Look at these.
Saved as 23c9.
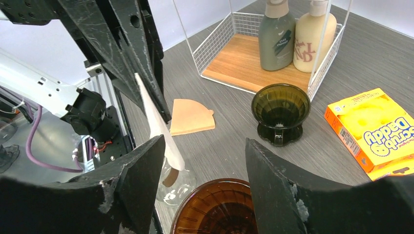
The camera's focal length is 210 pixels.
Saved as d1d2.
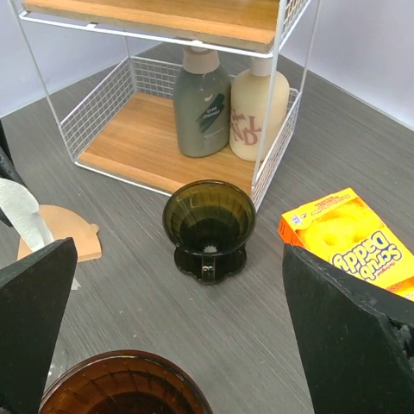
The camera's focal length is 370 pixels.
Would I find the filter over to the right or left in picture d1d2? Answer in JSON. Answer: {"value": "left"}
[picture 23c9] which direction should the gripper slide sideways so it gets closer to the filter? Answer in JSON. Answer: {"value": "right"}
